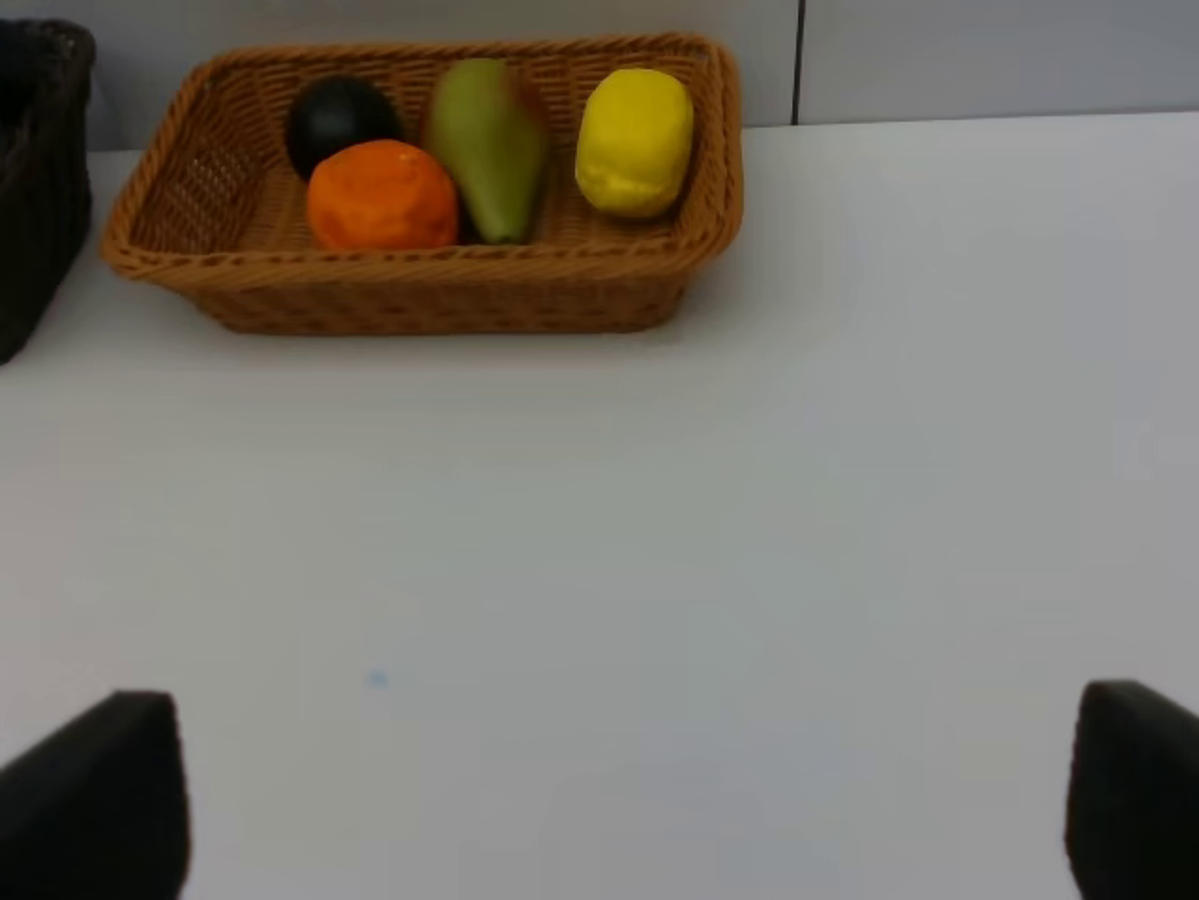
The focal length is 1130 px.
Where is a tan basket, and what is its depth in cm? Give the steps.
Pixel: (411, 293)
Endpoints: (121, 196), (743, 181)
Apparent span = √((743 − 121)² + (196 − 181)²) = 622 px
Actual span ≈ 29.3 cm
Distance from the camera = focal length × actual span / apparent span = 1130 × 29.3 / 622 = 53.2 cm
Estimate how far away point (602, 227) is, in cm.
59.7
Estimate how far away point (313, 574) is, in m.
0.469
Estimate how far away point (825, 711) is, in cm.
41.1
